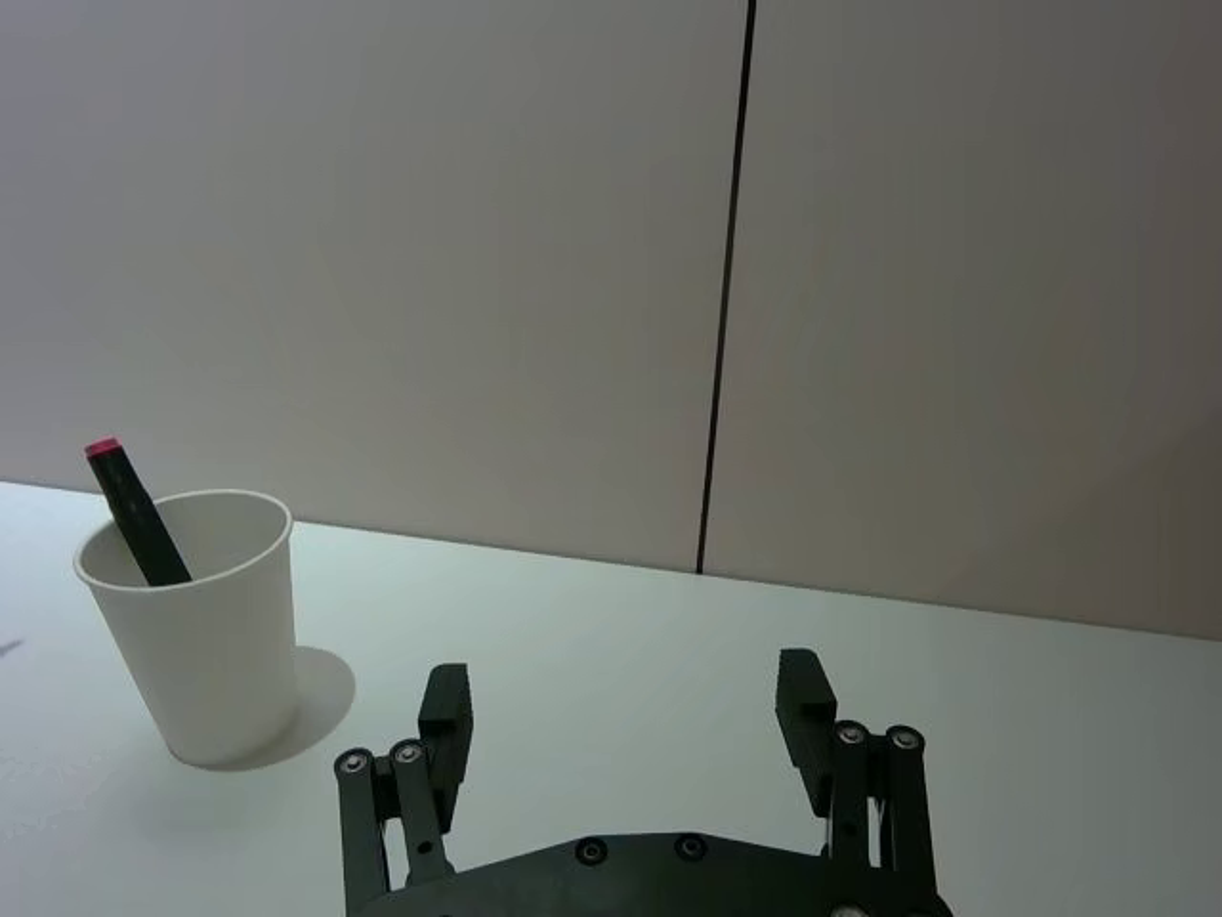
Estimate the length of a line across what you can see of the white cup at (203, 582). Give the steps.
Real size: about 13.0 cm
Edges: (161, 501), (282, 731)
Apparent size = sqrt((282 - 161)^2 + (731 - 501)^2) = 260 px
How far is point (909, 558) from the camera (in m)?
0.494
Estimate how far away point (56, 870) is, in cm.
31.8
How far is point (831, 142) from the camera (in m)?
0.399
